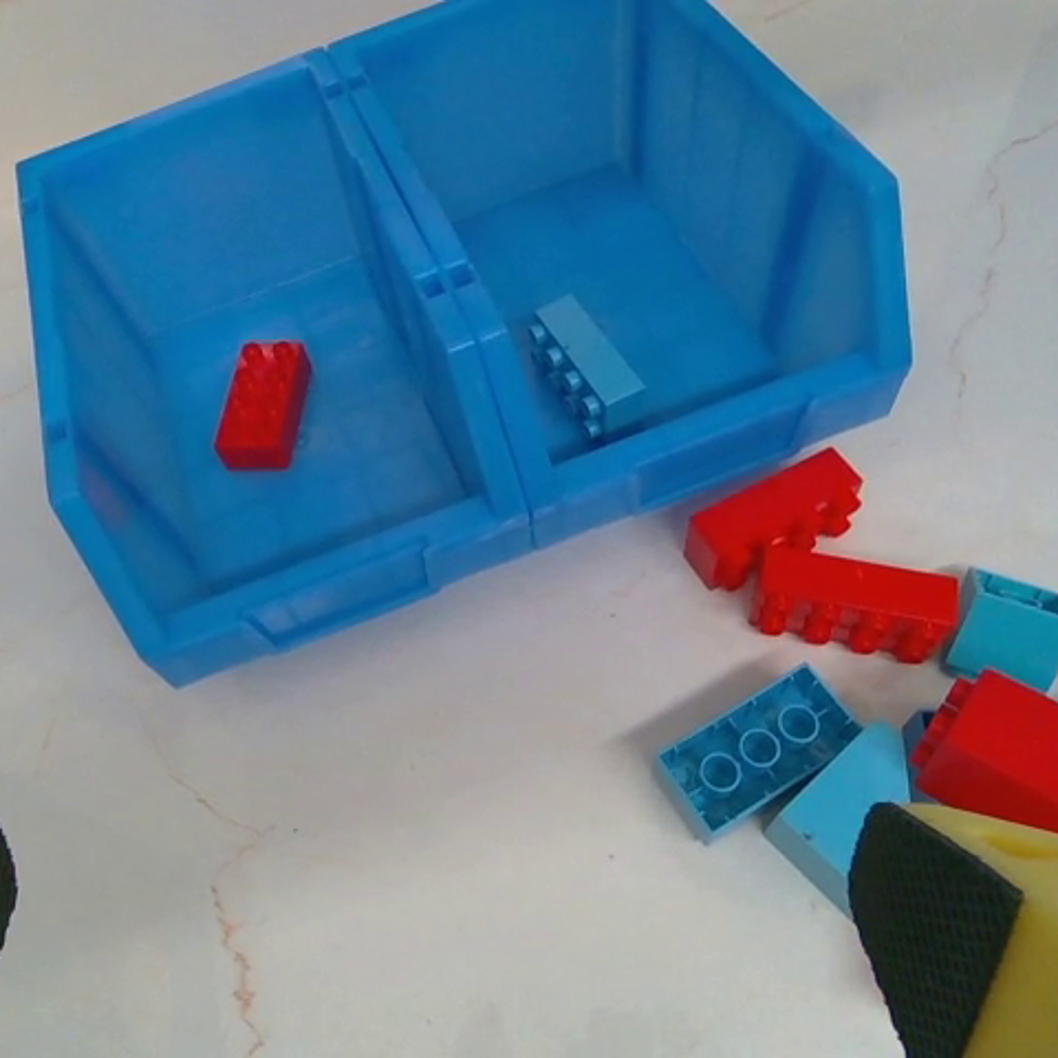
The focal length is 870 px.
[request] If someone said the small blue brick at 816,832 is nearer the camera than the red square plastic brick at 258,430, would they be wrong or right?
1) right
2) wrong
[reply] 1
[request] If the image is read out row by row starting from the top, is the red square plastic brick at 258,430 reached before the small blue brick at 816,832?
1) yes
2) no
[reply] 1
[request] To tow the red square plastic brick at 258,430 closer to the centre of the photo, which side of it should the rope be tied to, left or right?
1) right
2) left
[reply] 1
[request] If this photo were flipped upside down, would the small blue brick at 816,832 appear above the red square plastic brick at 258,430?
1) yes
2) no
[reply] 1
[request] The arm sets a ruler down so it separates the red square plastic brick at 258,430 from the small blue brick at 816,832. Which side of the ruler is the small blue brick at 816,832 on in the image, left or right?
1) right
2) left
[reply] 1
[request] If a grayscale depth render shows close things white and distant things black, which would be whiter, the red square plastic brick at 258,430 or the small blue brick at 816,832?
1) the red square plastic brick
2) the small blue brick
[reply] 2
